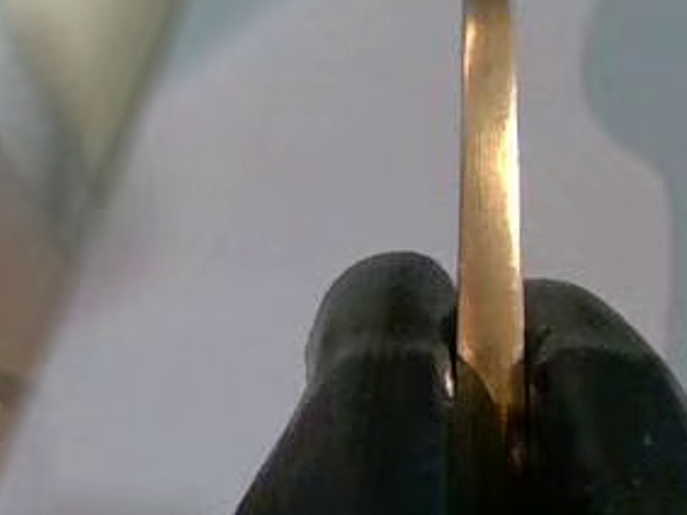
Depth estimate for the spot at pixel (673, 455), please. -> approx. 2.6 inches
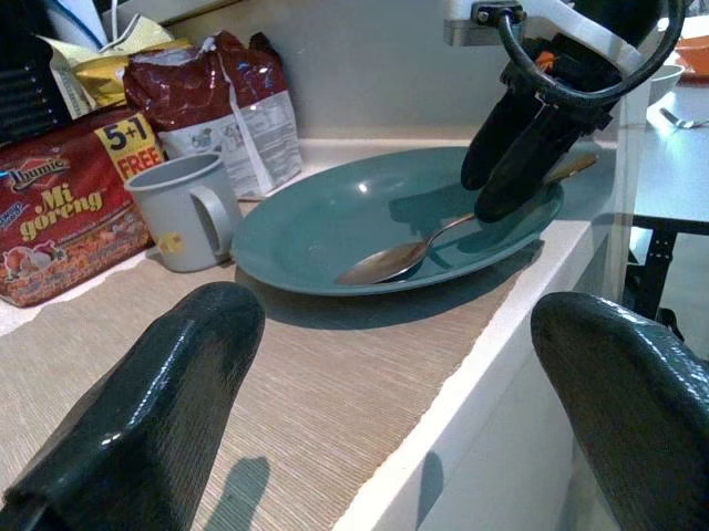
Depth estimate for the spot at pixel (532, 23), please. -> approx. 8.4 inches
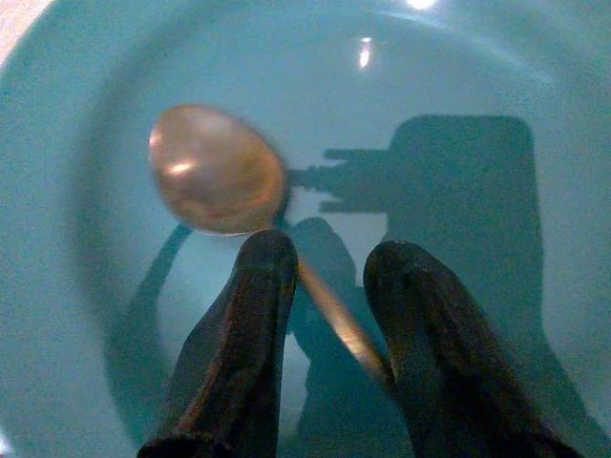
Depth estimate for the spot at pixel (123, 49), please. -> approx. 4.9 inches
